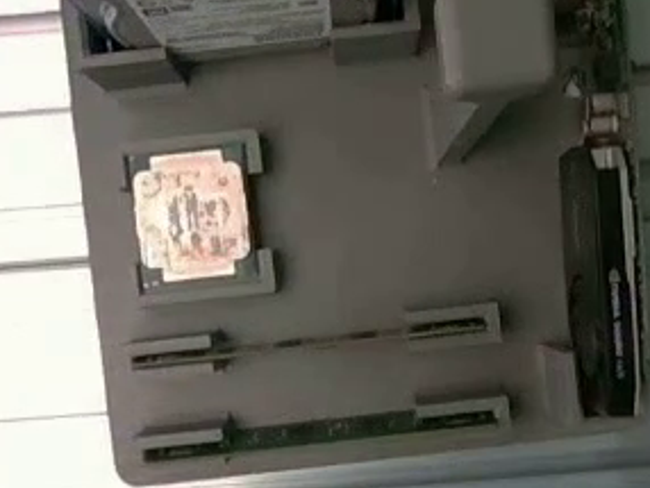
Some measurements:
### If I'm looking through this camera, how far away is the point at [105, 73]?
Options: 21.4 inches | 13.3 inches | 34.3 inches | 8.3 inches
13.3 inches

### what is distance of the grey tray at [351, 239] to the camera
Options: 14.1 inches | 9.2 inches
14.1 inches

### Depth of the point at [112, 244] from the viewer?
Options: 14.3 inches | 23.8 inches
14.3 inches

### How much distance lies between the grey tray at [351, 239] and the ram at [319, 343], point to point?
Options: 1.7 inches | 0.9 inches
1.7 inches

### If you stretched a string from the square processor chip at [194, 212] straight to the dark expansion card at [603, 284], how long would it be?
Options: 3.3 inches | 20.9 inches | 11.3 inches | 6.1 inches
6.1 inches

